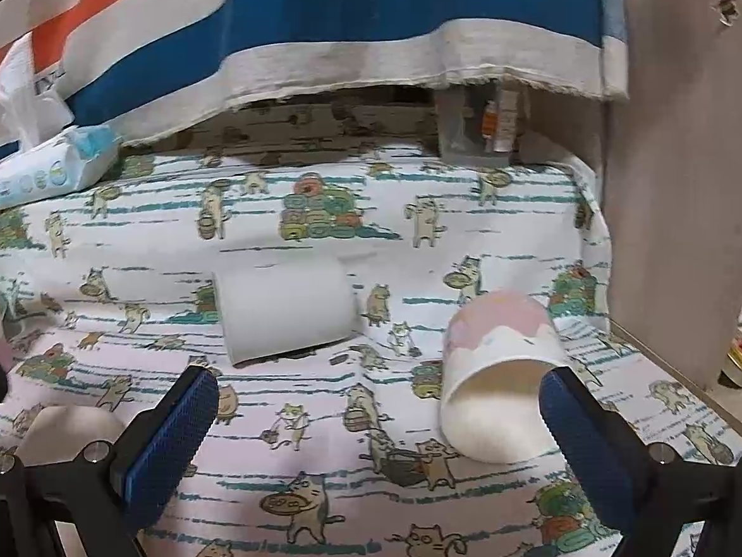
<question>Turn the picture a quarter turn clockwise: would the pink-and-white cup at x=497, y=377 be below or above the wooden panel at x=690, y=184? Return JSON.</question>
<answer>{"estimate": "above"}</answer>
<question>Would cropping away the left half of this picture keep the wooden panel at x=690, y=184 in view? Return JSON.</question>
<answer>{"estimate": "yes"}</answer>
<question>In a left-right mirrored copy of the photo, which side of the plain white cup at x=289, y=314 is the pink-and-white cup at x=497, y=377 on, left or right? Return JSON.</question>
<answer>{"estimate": "left"}</answer>
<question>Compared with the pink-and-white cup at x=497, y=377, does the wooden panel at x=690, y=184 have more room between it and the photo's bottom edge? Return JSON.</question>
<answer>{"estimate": "yes"}</answer>
